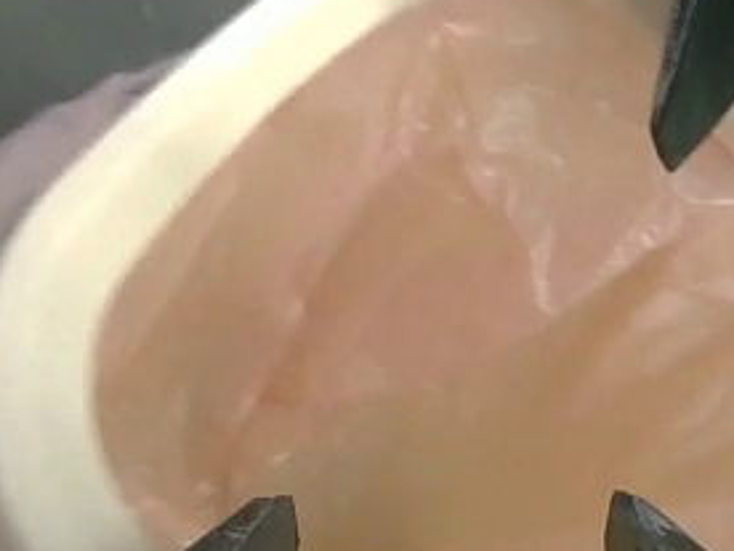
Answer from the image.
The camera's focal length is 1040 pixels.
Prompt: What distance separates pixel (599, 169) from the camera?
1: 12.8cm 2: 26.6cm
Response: 2

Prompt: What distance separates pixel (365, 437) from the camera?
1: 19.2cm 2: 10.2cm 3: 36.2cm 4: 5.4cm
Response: 3

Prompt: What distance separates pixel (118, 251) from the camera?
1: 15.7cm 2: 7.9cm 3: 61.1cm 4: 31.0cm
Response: 1

